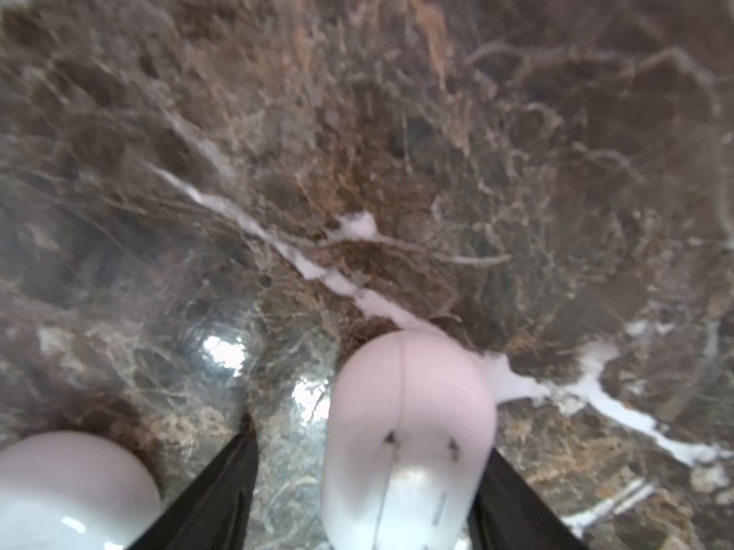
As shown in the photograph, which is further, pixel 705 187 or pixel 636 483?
pixel 636 483

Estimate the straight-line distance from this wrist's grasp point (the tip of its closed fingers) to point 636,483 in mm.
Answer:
89

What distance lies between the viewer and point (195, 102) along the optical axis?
2.36 inches

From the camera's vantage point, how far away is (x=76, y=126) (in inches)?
2.39

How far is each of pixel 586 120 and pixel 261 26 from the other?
0.215 feet

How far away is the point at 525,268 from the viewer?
0.074 meters

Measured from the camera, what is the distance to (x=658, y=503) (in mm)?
103

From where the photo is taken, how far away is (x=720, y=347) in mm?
83

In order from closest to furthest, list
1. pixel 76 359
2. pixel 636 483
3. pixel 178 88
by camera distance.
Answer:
pixel 178 88 → pixel 76 359 → pixel 636 483

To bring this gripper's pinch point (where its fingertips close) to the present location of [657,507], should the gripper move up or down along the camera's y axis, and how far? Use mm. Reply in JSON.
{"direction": "down", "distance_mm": 21}

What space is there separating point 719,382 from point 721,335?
0.59 inches

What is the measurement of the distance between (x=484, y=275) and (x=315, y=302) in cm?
4.1

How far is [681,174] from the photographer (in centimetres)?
6.8

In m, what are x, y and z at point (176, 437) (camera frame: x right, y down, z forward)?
(-0.056, 0.045, 0.089)

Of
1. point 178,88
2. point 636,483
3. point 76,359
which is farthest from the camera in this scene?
point 636,483

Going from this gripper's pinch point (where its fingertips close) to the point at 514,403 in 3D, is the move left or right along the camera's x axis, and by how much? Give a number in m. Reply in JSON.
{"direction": "right", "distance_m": 0.044}

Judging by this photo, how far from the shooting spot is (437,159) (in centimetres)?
6.5

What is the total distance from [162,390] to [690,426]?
0.151 meters

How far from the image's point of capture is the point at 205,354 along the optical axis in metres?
0.080

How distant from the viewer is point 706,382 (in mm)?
87

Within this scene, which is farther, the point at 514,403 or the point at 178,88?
the point at 514,403

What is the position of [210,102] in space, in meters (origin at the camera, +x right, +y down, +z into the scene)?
(-0.031, -0.032, 0.060)

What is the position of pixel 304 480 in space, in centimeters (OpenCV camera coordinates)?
(-2.0, 6.0, 9.6)

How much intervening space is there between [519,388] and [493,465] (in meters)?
0.020

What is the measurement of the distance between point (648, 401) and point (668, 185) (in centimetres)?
5.7

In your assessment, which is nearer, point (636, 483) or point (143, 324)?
point (143, 324)

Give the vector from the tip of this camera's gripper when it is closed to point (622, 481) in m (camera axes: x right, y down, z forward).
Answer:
(0.083, 0.011, 0.004)
